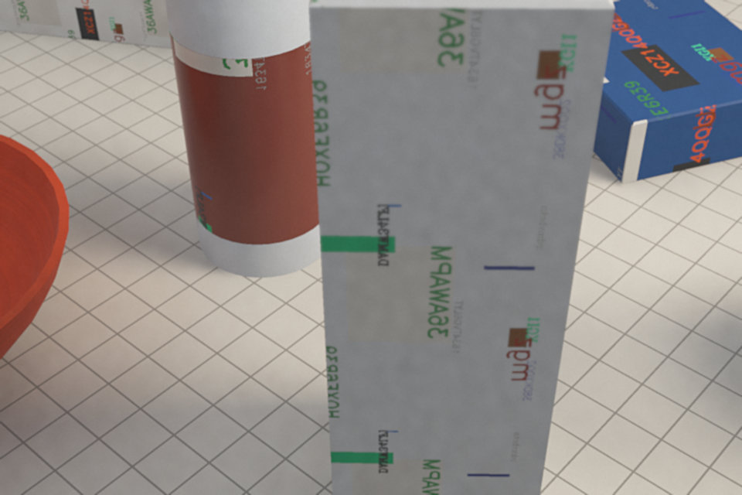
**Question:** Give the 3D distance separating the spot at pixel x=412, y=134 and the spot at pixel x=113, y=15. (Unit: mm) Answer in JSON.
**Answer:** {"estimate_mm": 362}

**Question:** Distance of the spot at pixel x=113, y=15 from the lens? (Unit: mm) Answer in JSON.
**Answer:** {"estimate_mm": 488}

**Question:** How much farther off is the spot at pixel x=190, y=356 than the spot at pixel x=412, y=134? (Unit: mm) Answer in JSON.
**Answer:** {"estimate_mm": 182}

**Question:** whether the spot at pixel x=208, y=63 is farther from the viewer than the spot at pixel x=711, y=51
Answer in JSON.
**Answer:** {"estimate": false}

